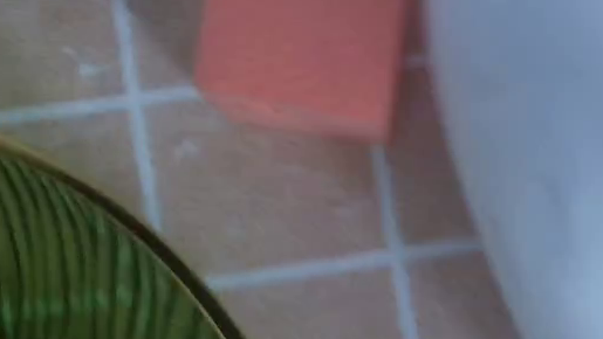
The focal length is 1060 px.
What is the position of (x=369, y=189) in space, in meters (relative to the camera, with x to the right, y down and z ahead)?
(0.014, 0.004, 0.225)

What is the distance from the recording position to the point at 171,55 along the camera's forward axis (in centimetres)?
23.5

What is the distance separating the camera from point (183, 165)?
0.758 ft

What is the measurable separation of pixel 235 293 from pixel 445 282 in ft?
0.144

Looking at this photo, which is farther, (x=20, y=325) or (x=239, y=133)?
(x=239, y=133)

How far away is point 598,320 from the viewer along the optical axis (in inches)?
6.50

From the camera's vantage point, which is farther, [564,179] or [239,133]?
[239,133]

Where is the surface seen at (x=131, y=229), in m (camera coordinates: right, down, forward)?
(-0.029, 0.011, 0.191)

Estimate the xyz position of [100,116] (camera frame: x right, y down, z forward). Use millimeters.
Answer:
(-42, -11, 235)

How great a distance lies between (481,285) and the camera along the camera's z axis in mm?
220

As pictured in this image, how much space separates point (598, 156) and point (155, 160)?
10.1cm

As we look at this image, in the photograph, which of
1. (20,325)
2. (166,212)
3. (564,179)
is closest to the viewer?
(564,179)

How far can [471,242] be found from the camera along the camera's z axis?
22.2 centimetres

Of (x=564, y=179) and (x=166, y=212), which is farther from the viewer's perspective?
(x=166, y=212)

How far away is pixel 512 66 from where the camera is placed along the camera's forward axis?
17.5 centimetres

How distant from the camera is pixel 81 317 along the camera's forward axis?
0.198m

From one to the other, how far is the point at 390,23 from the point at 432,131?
37mm

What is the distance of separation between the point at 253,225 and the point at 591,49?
3.39 inches

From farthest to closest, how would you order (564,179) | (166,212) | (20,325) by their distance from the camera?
(166,212), (20,325), (564,179)

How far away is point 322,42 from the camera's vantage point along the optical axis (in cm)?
19.5

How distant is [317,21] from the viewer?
0.196 metres
